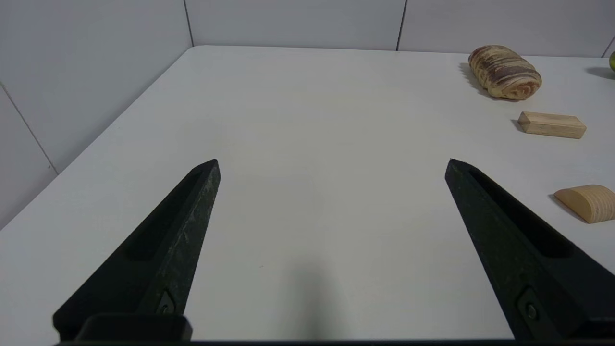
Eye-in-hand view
nearer the camera, pixel (67, 101) or pixel (401, 312) ... Pixel (401, 312).
distance to pixel (178, 154) minus distance to pixel (317, 244) ... 0.088m.
point-to-point distance pixel (354, 287)–pixel (21, 143) ... 0.312m.
farthest of pixel (21, 143) and pixel (354, 287) ... Pixel (21, 143).
pixel (72, 197) depth (from camera) ... 0.274m.
pixel (72, 197) to pixel (317, 244) straight line ... 0.223m.
3D dist pixel (178, 154) to pixel (401, 312) ... 0.260m.
